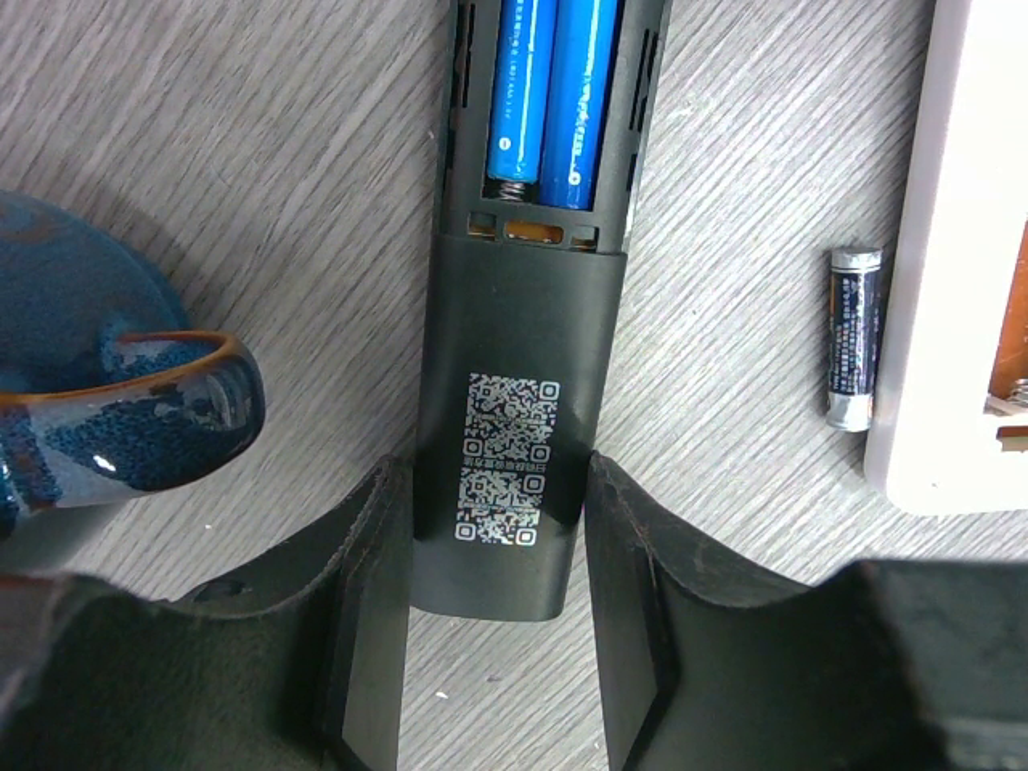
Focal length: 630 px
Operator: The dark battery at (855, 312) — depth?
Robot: 0.138 metres
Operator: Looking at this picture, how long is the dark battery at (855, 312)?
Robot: 0.043 metres
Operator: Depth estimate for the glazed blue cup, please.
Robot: 0.072 metres
